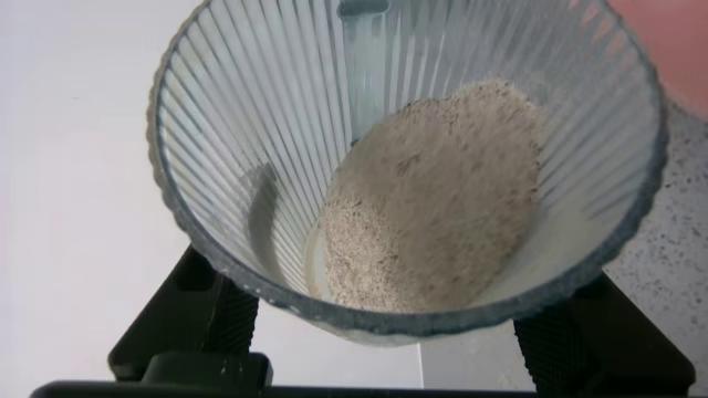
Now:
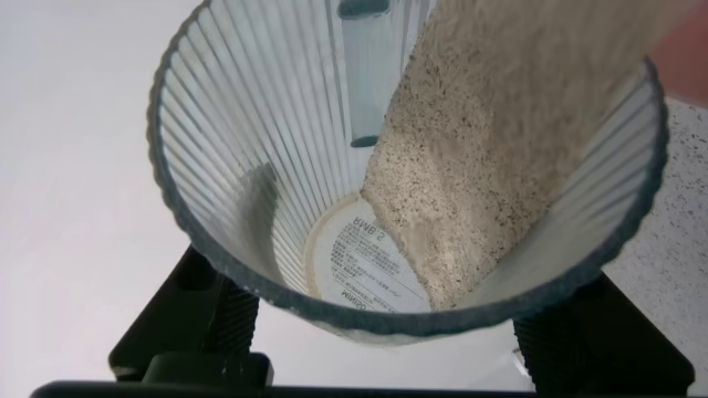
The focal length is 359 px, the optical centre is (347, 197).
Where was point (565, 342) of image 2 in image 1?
on the gripper
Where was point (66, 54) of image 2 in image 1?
out of view
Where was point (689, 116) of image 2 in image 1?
[666, 209]
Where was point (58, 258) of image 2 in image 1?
out of view
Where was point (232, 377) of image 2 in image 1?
on the gripper
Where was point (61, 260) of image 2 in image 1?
out of view
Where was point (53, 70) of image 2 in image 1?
out of view
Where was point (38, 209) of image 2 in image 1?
out of view
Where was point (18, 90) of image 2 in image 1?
out of view
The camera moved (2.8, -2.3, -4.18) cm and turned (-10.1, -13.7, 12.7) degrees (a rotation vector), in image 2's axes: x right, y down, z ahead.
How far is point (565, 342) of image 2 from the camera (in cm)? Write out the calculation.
Same point in image 1: it moves with the camera, so can't triangulate
Depth by eye ≈ 7.5 cm
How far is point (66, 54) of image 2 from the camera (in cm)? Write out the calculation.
Same point in image 1: out of view, so can't triangulate
Depth by eye ≈ 35.4 cm
